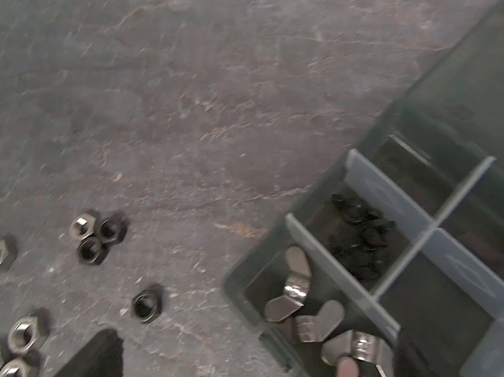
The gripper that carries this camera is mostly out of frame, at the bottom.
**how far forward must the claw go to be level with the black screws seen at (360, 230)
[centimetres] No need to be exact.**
roughly 16 cm

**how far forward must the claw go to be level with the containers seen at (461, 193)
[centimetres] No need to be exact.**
roughly 14 cm

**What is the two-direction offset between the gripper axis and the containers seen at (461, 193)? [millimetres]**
right by 134 mm / down by 33 mm

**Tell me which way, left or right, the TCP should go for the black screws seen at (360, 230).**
right

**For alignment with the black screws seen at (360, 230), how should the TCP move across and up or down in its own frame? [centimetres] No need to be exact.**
right by 8 cm / down by 8 cm

